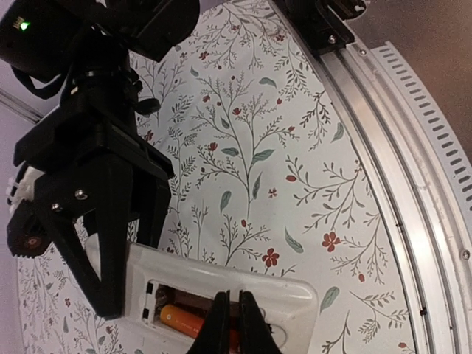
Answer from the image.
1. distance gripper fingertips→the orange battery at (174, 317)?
Looks like 31 millimetres.
